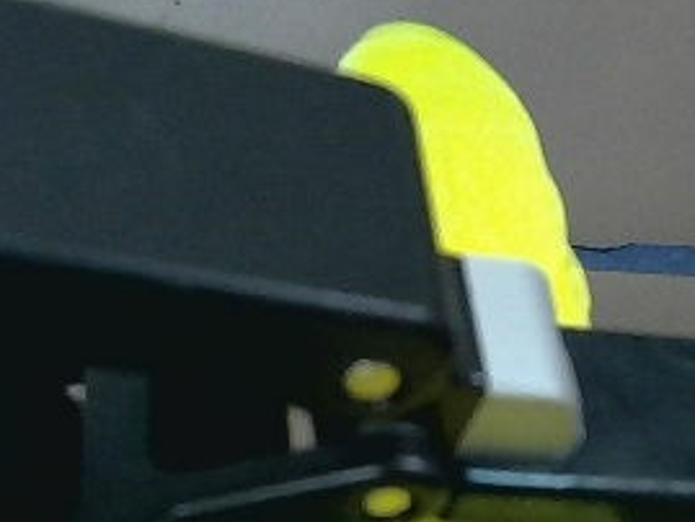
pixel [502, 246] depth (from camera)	14.3 centimetres
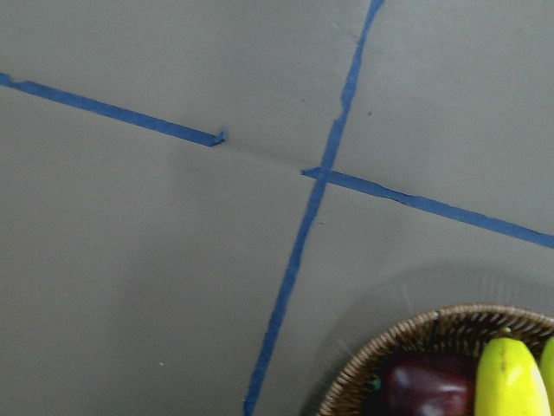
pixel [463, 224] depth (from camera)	31.6 centimetres
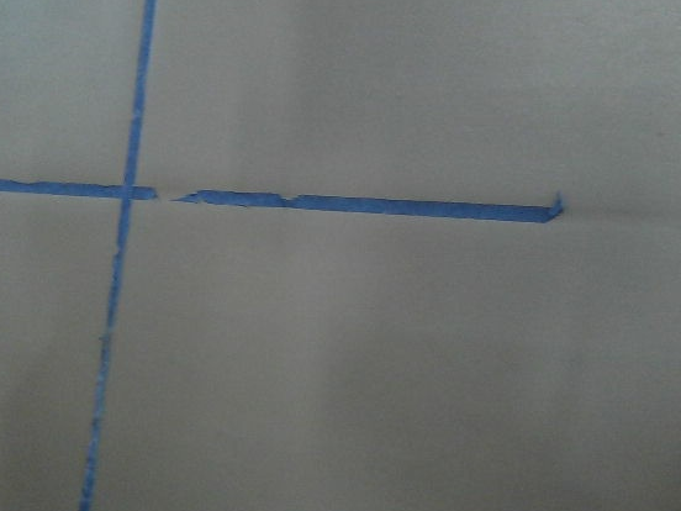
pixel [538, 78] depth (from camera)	36.2 centimetres
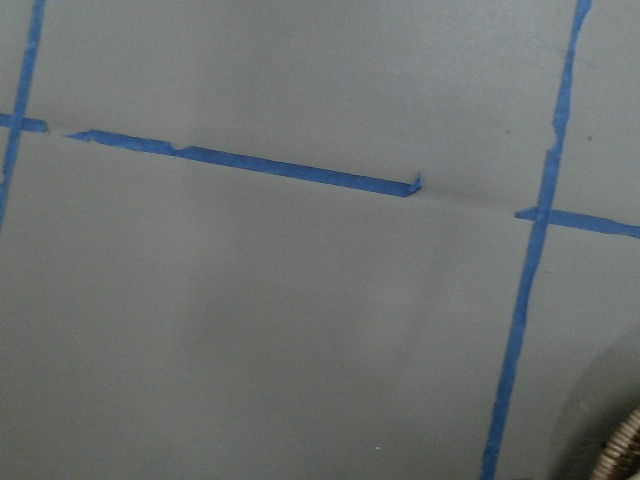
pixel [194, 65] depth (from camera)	34.2 centimetres
